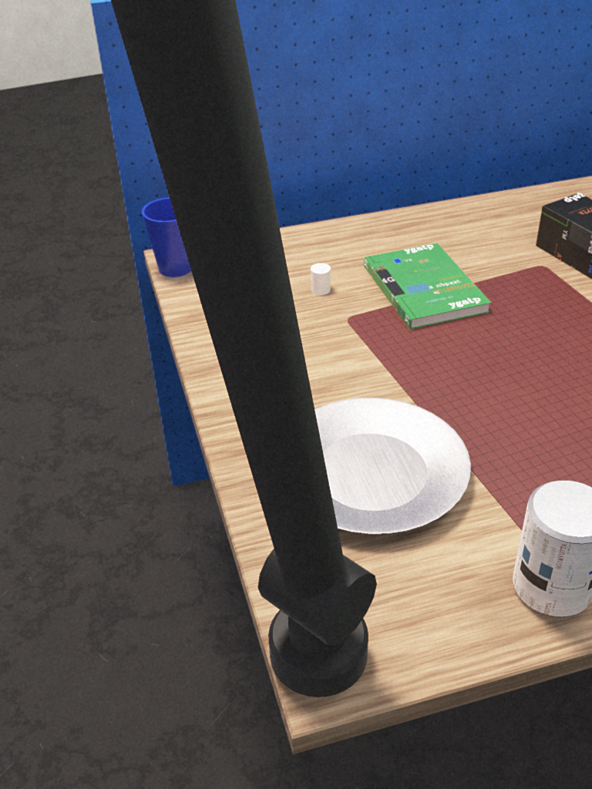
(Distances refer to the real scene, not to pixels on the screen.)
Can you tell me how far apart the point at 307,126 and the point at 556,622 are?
91.1cm

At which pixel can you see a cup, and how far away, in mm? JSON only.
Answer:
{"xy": [166, 238], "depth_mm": 1222}

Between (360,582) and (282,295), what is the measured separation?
30.2cm

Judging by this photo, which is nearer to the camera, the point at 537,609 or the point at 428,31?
the point at 537,609

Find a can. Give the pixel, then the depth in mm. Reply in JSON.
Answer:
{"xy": [556, 550], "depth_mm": 739}

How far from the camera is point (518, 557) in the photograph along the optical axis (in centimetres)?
79.9

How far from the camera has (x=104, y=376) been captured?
6.888ft

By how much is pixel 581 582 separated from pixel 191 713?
2.777 ft

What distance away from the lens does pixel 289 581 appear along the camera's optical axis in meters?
0.67

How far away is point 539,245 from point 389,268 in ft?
0.80

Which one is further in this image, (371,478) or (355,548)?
(371,478)

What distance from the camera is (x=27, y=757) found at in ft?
4.45

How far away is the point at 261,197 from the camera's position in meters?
0.42

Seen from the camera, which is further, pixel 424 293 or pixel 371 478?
pixel 424 293

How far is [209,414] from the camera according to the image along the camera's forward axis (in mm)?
1032

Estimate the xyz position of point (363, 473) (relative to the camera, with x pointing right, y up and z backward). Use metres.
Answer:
(0.073, -0.086, -0.940)

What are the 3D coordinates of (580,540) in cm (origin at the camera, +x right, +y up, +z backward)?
(23.9, -12.3, -72.7)

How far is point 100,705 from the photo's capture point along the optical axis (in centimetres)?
142.1

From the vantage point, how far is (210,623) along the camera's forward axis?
5.048 feet
